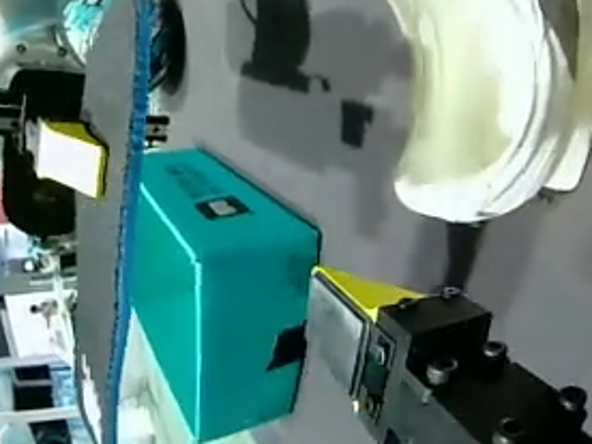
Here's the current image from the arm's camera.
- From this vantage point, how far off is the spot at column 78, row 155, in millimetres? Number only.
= 165
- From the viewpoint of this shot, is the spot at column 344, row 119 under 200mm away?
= no
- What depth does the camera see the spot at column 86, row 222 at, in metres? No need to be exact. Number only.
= 0.19
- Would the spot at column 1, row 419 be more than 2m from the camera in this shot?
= yes
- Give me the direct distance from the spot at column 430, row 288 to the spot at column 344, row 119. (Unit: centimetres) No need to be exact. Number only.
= 18
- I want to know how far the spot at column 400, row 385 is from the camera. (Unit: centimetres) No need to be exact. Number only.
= 8
